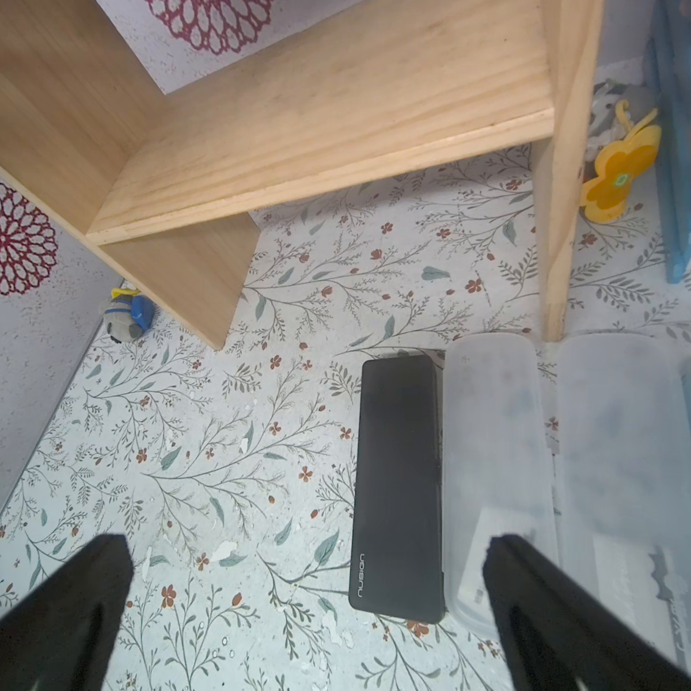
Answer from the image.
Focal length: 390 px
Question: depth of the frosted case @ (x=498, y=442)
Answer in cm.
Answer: Maybe 32 cm.

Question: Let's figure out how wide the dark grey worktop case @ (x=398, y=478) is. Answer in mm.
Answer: Maybe 71 mm.

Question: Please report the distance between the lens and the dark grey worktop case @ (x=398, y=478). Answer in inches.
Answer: Roughly 13 in from the viewpoint.

